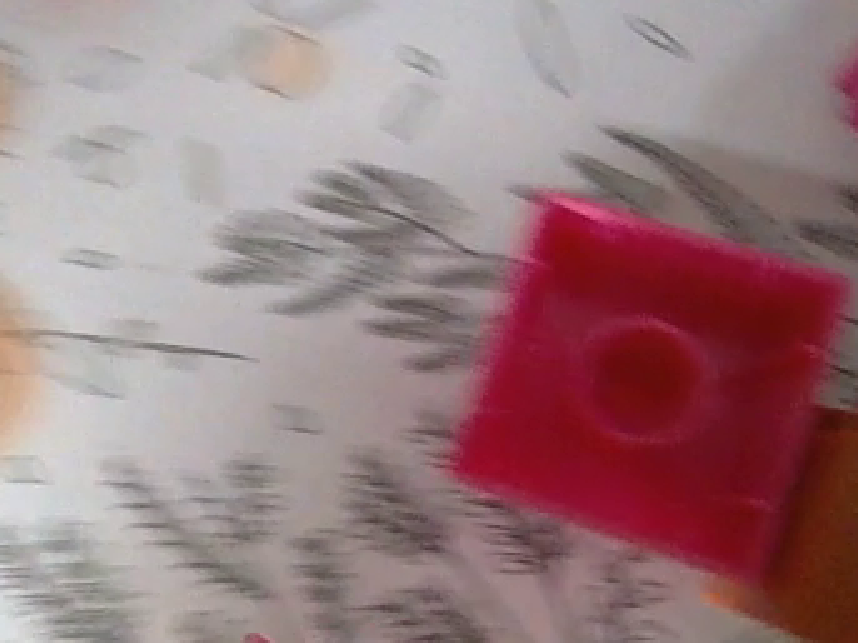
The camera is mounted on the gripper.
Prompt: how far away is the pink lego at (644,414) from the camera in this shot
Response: 9.9 cm

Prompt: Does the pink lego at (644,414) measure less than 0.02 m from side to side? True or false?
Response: False

